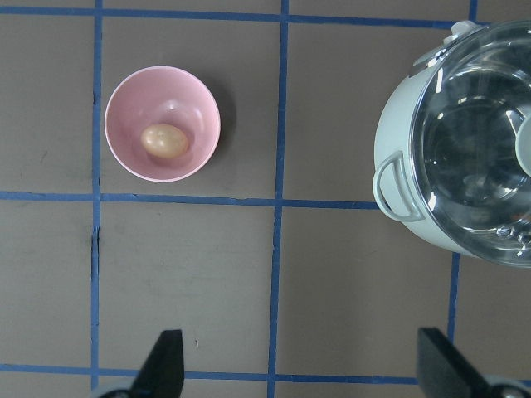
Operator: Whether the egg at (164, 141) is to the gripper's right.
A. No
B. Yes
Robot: A
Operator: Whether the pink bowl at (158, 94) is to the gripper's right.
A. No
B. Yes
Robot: A
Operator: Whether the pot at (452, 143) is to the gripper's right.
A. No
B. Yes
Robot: B
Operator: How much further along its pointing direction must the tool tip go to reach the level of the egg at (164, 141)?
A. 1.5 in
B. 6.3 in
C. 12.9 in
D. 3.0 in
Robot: C
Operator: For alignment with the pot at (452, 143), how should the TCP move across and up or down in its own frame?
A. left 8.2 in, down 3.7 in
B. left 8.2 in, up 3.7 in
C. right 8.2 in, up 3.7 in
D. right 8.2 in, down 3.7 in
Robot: C
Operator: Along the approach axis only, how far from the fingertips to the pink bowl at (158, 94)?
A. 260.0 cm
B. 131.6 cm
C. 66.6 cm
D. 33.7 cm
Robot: D
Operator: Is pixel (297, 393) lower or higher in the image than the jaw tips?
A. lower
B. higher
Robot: A
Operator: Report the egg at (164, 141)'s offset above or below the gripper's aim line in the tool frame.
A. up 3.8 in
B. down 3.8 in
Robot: A
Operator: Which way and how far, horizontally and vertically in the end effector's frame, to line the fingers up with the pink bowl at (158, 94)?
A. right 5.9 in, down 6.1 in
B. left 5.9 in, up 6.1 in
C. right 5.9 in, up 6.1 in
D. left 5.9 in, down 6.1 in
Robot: B
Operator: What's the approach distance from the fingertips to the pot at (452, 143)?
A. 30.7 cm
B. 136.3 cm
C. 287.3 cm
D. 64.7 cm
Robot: A
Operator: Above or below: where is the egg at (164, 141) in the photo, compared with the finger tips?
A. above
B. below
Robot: A
